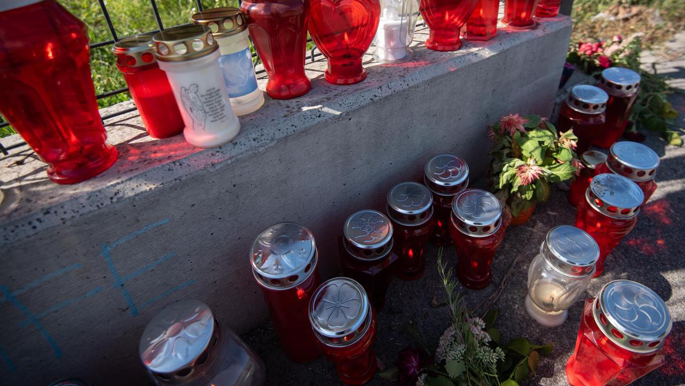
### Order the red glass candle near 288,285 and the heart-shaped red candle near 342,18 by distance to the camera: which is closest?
the red glass candle

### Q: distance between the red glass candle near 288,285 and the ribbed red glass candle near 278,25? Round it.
13 in

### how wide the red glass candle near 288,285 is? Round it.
3 in

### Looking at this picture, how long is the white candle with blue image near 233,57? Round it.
6 in

